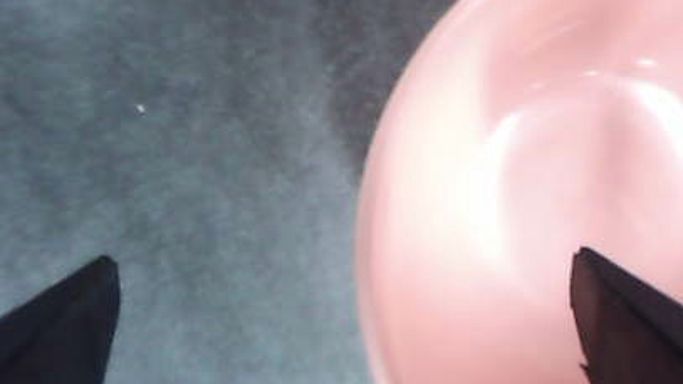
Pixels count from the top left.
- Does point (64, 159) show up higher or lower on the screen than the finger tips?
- higher
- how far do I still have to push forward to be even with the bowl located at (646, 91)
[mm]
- 60 millimetres
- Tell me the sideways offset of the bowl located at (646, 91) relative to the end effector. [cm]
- 6.8 centimetres to the right
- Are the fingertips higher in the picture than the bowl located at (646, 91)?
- no
